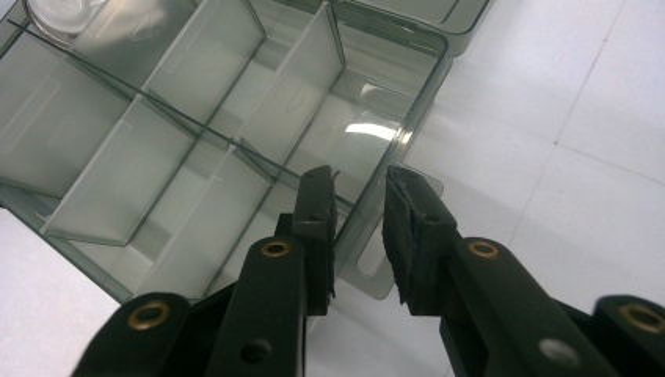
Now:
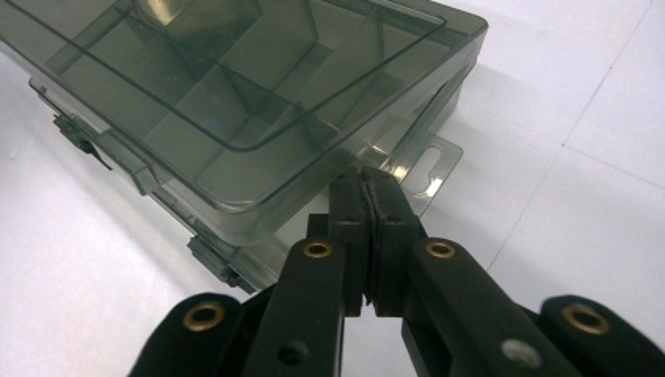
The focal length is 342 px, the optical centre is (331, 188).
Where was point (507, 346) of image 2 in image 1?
on the gripper
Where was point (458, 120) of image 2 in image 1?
[439, 123]
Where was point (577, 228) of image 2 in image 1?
[577, 241]
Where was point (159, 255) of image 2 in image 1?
hidden
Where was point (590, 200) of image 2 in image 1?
[589, 207]
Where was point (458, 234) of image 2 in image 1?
hidden
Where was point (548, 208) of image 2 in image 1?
[543, 220]
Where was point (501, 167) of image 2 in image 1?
[489, 176]
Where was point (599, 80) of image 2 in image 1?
[593, 59]
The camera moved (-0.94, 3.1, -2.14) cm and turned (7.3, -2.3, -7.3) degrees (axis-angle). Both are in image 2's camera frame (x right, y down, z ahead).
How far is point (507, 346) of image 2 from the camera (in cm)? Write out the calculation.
Same point in image 1: it moves with the camera, so can't triangulate
Depth by eye ~ 4.8 cm
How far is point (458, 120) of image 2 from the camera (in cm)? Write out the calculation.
Same point in image 1: (439, 123)
Lens distortion: small
With the camera's turn undone = (439, 123) rotated by (-7.3, 2.3, 7.3) degrees = (457, 182)
Shift in y = 182 - 120 = 62 px
Pixels from centre = 182 - 188 = -6 px
Depth = (focal length * move down - pixels from centre * move ahead) / shift = (342 * 3.1 - (-6) * (-2.14)) / 62 = (1060.2 - 12.84) / 62 = 1047.36 / 62 = 16.9 cm
